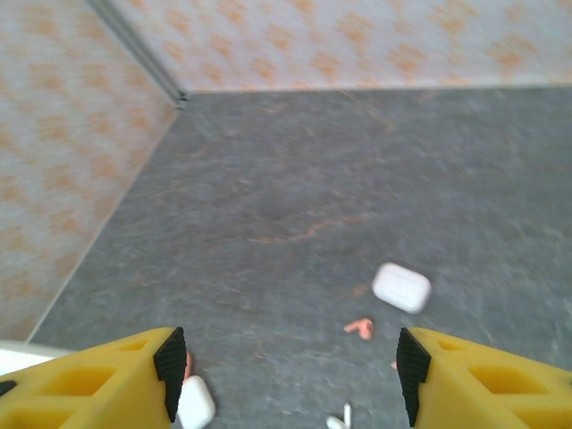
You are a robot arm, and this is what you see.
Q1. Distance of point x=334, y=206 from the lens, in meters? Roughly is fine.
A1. About 0.50 meters from the camera.

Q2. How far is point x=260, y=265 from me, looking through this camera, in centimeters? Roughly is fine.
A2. 50 centimeters.

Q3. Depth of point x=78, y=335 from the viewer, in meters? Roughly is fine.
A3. About 0.58 meters.

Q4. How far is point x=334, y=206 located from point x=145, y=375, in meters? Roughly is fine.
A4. Somewhere around 0.45 meters.

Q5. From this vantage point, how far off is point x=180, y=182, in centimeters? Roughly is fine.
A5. Maybe 68 centimeters.

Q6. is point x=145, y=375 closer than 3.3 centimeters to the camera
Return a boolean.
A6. False

